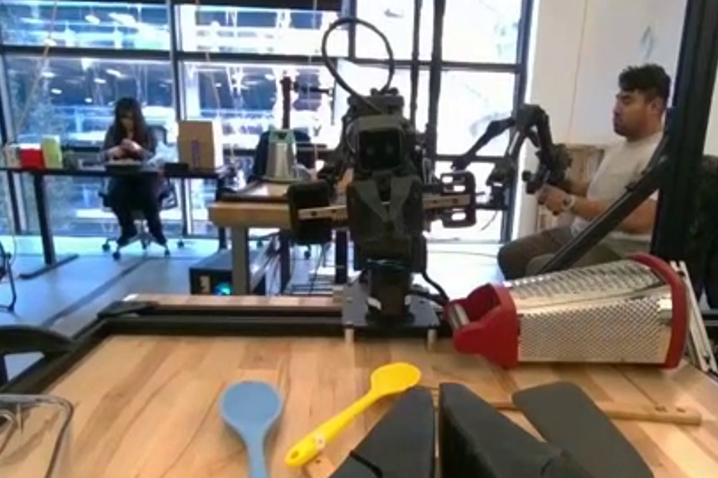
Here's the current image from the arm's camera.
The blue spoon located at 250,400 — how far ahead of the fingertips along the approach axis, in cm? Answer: Around 37.2 cm forward.
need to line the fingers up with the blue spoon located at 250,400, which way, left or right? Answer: Pretty sure it's left.
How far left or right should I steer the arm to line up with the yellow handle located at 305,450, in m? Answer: Best guess: 0.074 m to the left.
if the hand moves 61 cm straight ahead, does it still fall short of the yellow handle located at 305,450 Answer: no
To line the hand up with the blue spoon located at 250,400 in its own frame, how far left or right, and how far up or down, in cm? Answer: Move the gripper 13.6 cm to the left and 20.2 cm down.
